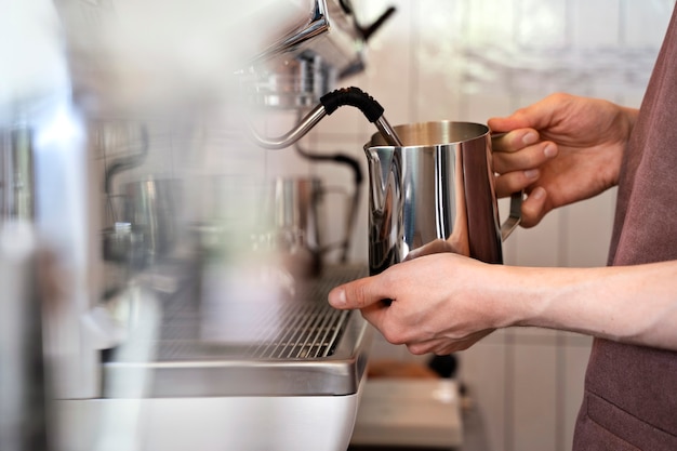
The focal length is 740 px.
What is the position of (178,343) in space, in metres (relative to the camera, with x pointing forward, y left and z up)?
(0.60, 0.13, -0.10)

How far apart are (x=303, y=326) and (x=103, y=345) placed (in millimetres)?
285

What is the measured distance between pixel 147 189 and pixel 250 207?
39 centimetres

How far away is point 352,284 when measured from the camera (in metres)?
0.68

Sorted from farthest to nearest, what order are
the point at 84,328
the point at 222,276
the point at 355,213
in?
the point at 355,213
the point at 222,276
the point at 84,328

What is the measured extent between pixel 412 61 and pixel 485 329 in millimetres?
1247

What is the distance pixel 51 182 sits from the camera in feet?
1.31

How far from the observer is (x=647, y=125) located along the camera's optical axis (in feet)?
2.48

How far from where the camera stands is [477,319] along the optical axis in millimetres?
632

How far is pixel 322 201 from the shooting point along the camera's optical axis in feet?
4.78

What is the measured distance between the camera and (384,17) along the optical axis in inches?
45.9

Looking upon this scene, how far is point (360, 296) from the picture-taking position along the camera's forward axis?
26.5 inches

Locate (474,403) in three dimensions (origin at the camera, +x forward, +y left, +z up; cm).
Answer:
(181, -33, -44)

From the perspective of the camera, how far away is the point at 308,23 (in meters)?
0.59

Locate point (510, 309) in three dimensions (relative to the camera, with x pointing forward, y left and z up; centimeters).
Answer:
(61, -14, -7)

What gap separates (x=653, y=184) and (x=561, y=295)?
0.14m

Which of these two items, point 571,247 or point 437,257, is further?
point 571,247

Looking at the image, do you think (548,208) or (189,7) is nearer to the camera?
(189,7)

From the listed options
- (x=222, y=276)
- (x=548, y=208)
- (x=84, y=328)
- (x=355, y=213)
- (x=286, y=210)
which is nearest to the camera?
(x=84, y=328)

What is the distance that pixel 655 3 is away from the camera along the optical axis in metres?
1.74

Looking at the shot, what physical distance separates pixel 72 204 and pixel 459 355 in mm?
1524

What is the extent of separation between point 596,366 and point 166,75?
497mm

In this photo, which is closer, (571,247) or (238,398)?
(238,398)
